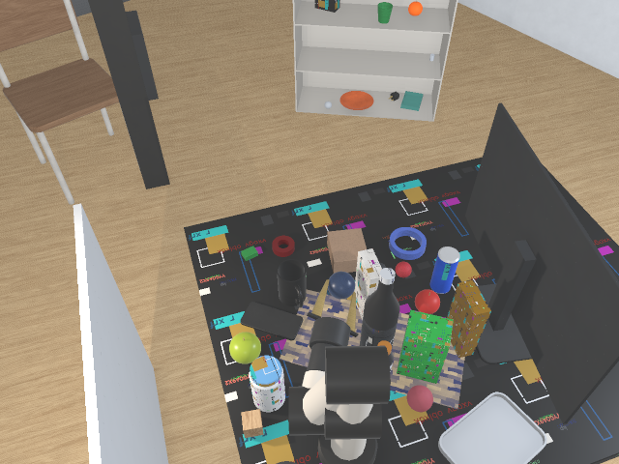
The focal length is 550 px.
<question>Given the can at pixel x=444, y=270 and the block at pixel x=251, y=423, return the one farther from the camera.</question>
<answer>The can is further away.</answer>
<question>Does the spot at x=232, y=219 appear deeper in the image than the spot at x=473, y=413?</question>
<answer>Yes</answer>
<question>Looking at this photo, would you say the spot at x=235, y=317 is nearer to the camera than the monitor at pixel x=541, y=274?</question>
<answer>No</answer>
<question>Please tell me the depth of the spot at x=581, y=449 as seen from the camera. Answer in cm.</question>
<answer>116.0 cm or so.</answer>
